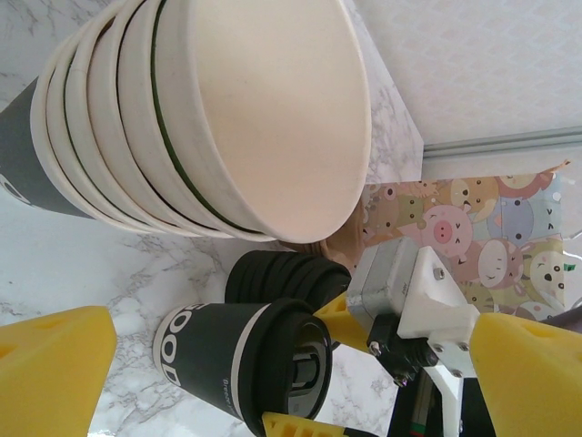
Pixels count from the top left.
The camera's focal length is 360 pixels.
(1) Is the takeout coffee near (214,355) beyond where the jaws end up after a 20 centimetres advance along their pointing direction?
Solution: No
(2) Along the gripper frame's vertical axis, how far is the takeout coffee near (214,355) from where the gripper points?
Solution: Down by 11.6 centimetres
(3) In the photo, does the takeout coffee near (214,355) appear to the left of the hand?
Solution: Yes
